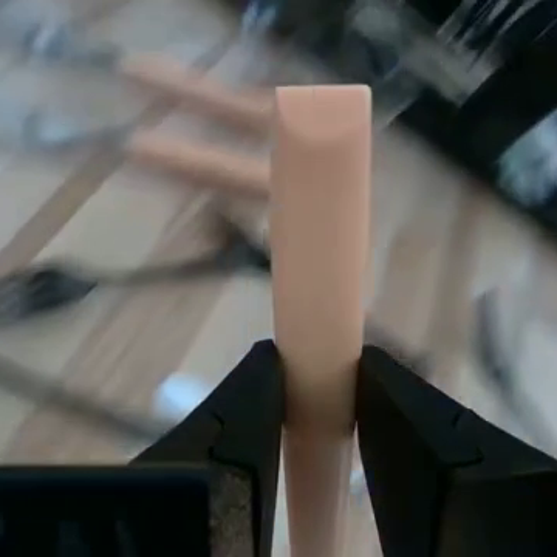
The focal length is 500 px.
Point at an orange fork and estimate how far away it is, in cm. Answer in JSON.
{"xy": [321, 246], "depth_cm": 9.2}
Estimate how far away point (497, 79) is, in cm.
39.4
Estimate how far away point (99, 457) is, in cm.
21.8
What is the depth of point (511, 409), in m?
0.338
